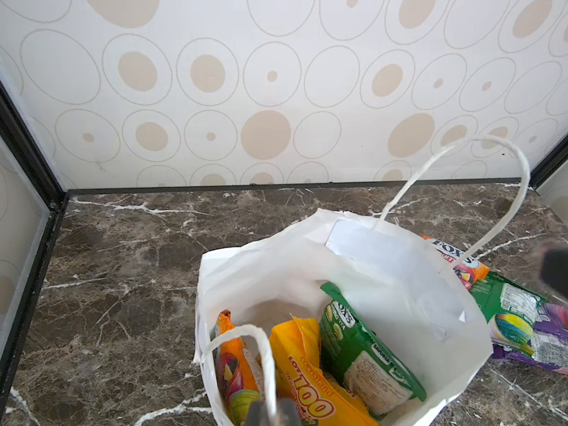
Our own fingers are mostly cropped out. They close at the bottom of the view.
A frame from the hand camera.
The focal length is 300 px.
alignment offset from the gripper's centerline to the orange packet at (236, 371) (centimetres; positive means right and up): -3, -16
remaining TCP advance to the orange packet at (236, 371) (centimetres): 16
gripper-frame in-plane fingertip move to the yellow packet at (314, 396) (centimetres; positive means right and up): 5, -17
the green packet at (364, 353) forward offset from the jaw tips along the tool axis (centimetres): 16
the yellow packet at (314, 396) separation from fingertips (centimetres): 23
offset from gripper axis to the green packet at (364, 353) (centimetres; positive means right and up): 10, -14
